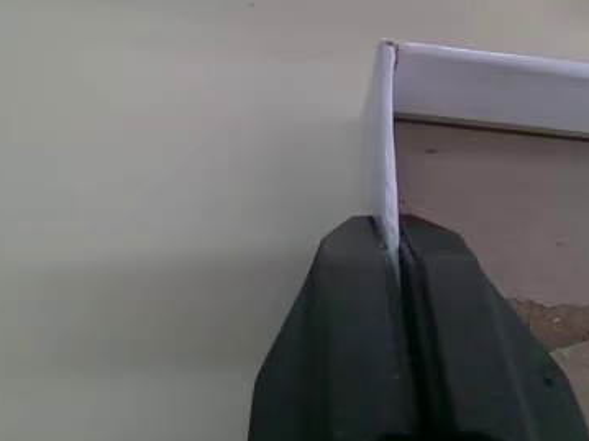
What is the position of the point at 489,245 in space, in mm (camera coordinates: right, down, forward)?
(33, 4, 107)

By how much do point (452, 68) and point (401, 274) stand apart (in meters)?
0.043

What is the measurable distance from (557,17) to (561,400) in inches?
3.41

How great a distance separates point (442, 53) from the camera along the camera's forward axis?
3.92 inches

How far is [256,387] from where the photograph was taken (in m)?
0.067

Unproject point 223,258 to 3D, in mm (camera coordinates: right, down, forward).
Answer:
(-11, 6, 104)

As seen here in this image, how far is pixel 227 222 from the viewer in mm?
107

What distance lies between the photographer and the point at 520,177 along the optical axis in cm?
11.2

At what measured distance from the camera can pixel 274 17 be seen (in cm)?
12.3

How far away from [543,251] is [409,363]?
54 millimetres

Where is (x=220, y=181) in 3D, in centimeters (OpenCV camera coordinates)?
(-1.2, -0.7, 11.0)

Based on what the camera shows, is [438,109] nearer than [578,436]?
No

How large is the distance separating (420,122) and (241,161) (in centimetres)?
3.2

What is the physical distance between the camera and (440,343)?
63mm

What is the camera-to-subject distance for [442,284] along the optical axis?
7.0 centimetres

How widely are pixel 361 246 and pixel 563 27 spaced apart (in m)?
0.072

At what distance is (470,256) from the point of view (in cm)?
7.5

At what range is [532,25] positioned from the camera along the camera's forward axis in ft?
0.394
